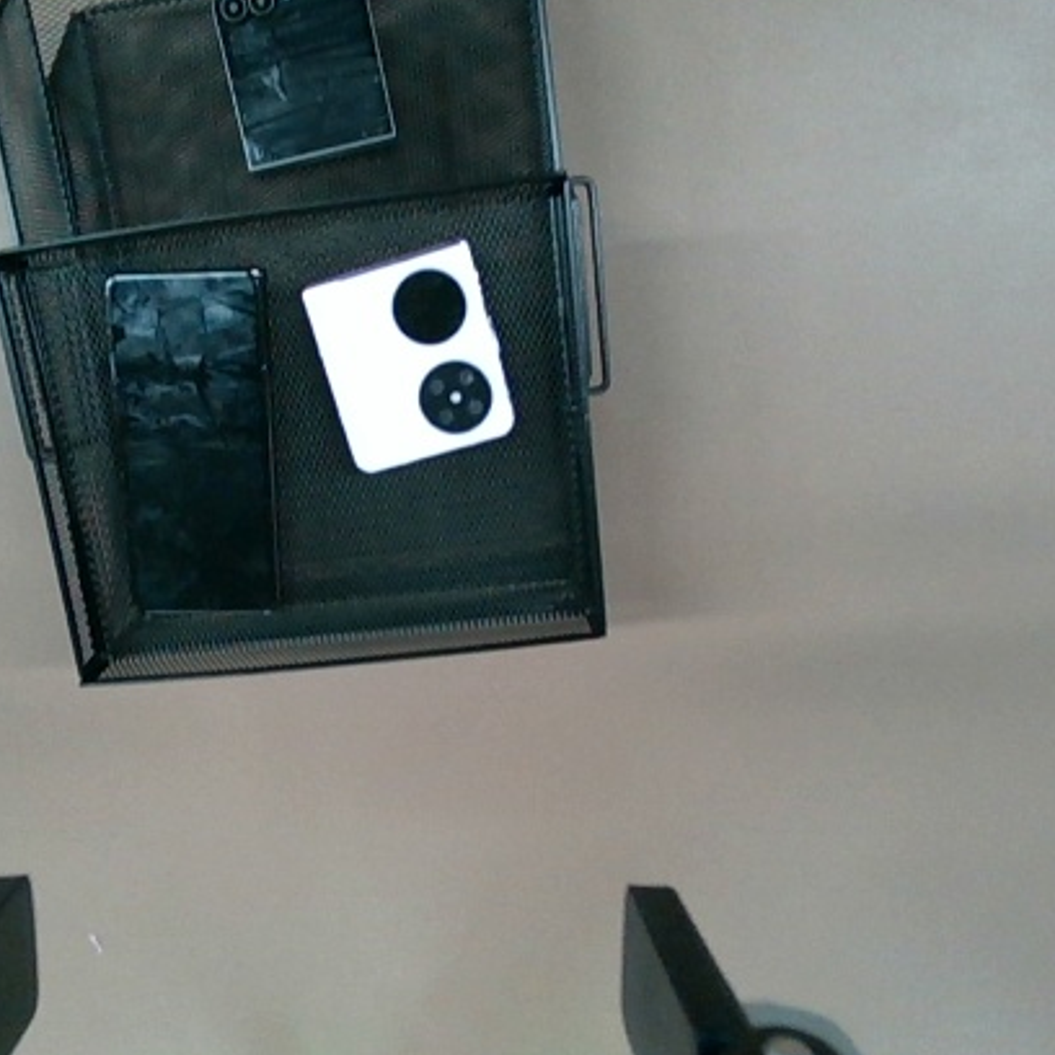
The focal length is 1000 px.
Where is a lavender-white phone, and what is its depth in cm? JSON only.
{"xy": [404, 355], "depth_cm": 42.8}
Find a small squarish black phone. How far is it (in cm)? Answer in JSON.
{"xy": [301, 65], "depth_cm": 46.5}
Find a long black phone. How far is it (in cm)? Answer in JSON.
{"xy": [195, 438], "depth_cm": 45.2}
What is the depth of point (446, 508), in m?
0.583
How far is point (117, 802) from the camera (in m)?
0.658
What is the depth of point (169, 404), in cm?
44.9
